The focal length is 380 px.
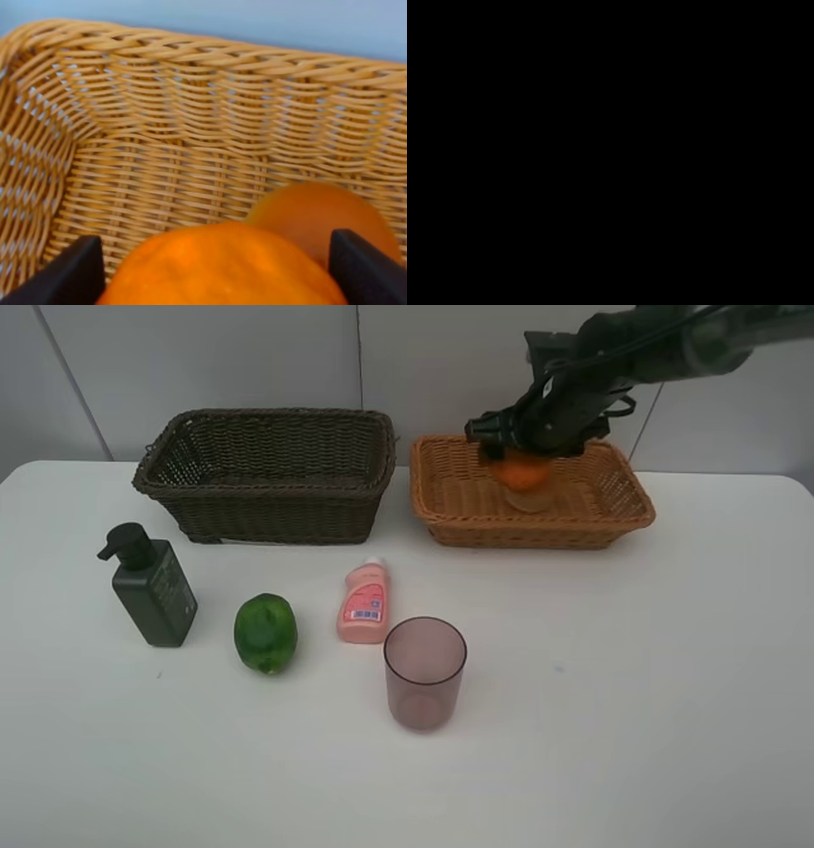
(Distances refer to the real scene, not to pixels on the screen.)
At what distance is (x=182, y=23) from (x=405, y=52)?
0.466 ft

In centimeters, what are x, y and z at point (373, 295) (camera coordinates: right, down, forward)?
(4.8, 3.9, 10.8)

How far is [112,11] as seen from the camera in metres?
0.26

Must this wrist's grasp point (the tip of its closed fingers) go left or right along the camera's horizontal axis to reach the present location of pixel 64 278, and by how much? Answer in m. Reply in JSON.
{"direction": "left", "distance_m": 0.042}

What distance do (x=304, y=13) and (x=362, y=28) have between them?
0.04 metres

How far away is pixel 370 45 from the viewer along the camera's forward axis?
0.24m

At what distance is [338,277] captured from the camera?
12.0 cm

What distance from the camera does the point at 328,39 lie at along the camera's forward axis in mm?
244

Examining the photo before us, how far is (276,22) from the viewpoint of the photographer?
0.24m

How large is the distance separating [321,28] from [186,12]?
0.09 meters

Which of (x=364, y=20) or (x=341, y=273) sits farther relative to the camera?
(x=364, y=20)

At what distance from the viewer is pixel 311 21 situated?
240 mm

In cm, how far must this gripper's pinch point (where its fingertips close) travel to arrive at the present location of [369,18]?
18.6

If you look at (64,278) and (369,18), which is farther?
(369,18)

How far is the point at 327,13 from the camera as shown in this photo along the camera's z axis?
9.26 inches

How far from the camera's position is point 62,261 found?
0.355 ft

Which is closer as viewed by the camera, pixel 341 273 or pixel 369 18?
pixel 341 273

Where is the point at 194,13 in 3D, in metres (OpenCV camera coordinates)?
(-0.005, -0.093, 0.251)

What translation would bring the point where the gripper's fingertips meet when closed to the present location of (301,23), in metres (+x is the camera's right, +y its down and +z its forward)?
(0.057, -0.114, 0.122)

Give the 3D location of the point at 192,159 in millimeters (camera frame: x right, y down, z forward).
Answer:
(-7, 3, 245)

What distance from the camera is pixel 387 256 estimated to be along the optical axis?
0.334 feet
